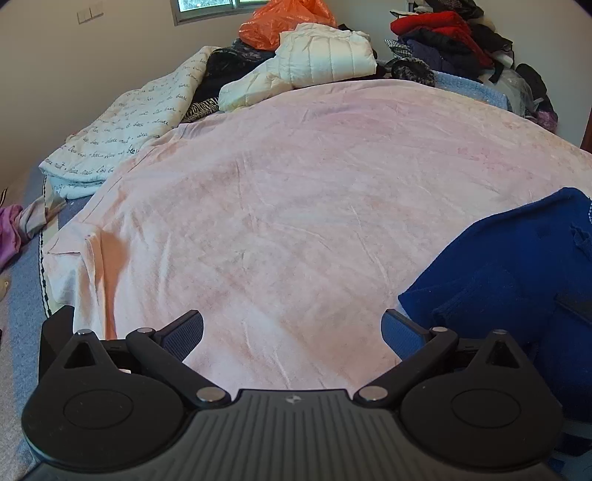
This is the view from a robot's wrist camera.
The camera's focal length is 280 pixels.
the script-printed quilt depth from viewpoint	62 cm
point 134,113 camera range	68 cm
pixel of the pink bed sheet	296,192
